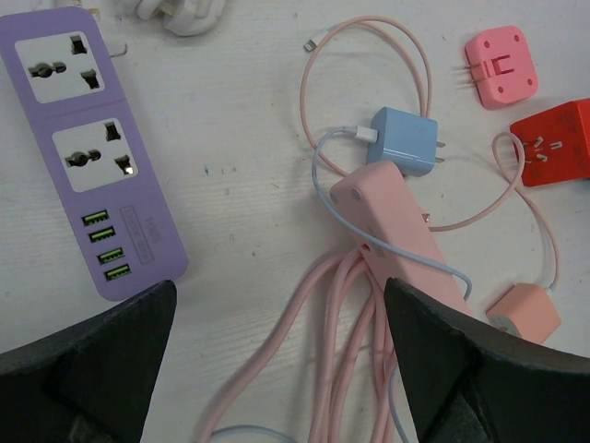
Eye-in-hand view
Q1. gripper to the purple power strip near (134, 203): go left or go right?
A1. left

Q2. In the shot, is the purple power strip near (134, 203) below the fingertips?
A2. no

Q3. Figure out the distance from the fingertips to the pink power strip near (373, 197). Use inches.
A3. 3.0 in

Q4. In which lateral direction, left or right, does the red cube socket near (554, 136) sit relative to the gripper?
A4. right

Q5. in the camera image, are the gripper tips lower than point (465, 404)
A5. no

